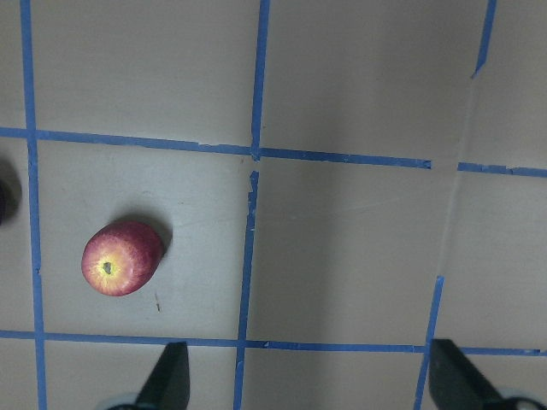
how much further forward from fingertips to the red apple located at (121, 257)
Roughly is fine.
About 23 cm.

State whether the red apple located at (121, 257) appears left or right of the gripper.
Left.

